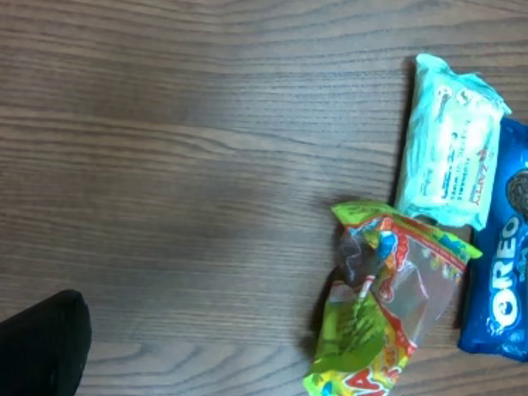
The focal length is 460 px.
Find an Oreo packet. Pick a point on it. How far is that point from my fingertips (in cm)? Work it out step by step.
Where the fingertips would meet: pixel (319, 318), depth ≈ 9.5 cm
Oreo packet: pixel (496, 314), depth ≈ 35.2 cm
Ahead = object depth - fingertip depth = 35.2 - 9.5 = 25.7 cm
Right of the fingertips ≈ 13.4 cm
Down from the fingertips ≈ 8.9 cm
Straight-line distance = sqrt(ahead^2 + right^2 + down^2) = sqrt(25.7^2 + 13.4^2 + 8.9^2) = 30.3 cm
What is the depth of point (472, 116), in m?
0.337
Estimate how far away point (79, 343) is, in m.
0.094
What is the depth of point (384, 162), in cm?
36.1
